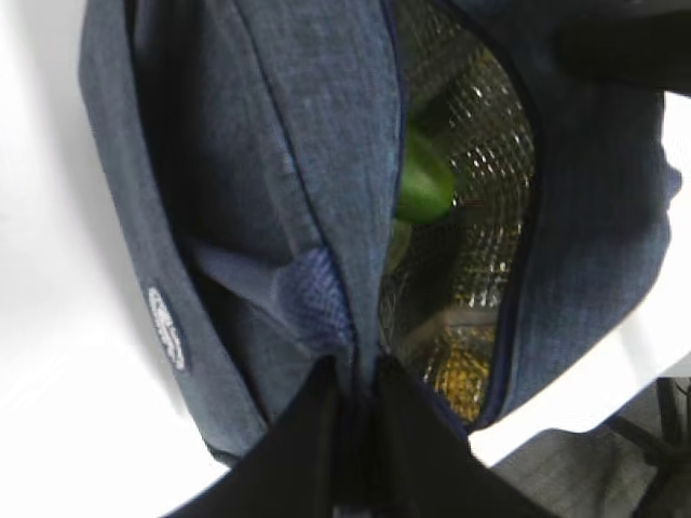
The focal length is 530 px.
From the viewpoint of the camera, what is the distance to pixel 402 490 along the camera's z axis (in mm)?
73

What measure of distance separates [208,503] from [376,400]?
43mm

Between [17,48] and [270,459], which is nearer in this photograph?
[270,459]

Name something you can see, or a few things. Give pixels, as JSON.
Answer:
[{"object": "cucumber", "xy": [422, 183]}]

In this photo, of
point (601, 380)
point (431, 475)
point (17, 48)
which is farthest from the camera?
point (601, 380)

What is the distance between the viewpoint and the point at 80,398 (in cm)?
23.7

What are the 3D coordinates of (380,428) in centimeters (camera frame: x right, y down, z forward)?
(0.6, 3.3, 9.5)

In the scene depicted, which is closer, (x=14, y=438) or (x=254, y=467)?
(x=254, y=467)

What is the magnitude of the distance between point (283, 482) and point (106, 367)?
7.85 inches

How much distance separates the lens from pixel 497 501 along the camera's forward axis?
6.6 centimetres

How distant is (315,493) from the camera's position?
66 mm

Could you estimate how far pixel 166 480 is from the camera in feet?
0.832

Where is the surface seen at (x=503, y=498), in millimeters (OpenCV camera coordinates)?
(20, 32, 67)

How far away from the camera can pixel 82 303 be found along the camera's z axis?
0.234 m

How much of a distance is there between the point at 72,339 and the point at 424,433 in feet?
0.655

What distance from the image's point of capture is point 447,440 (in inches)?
3.24

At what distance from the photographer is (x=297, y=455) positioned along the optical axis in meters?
0.077

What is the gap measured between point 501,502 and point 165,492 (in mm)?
232
